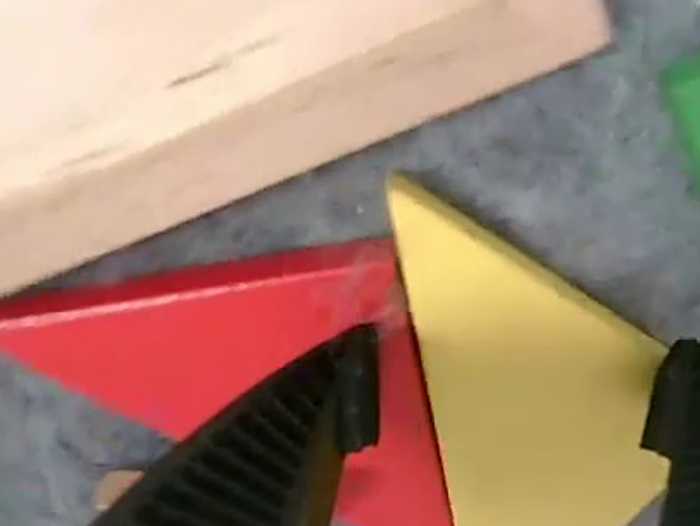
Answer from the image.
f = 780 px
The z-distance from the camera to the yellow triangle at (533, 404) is 5 in.
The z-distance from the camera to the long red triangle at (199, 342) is 5 in.
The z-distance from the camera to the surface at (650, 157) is 4 in.
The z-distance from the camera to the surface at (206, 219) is 5 in.
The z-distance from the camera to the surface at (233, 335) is 5 in.
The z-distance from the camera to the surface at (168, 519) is 4 in.
